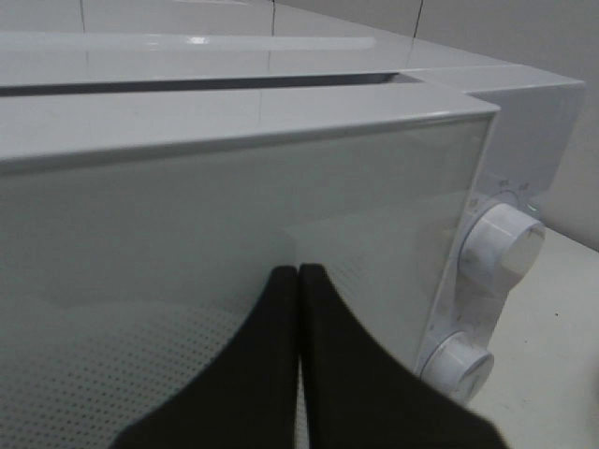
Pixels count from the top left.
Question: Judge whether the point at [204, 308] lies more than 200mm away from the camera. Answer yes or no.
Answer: no

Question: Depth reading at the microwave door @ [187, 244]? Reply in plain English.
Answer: The camera is 102mm from the microwave door @ [187, 244].

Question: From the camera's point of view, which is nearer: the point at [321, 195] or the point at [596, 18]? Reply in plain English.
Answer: The point at [321, 195] is nearer.

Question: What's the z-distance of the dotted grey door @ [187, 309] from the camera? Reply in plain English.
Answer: About 110mm from the camera.

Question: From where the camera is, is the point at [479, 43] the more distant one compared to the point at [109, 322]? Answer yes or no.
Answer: yes

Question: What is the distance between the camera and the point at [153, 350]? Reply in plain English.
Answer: The depth is 109mm.

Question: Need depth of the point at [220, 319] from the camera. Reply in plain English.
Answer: About 118mm.

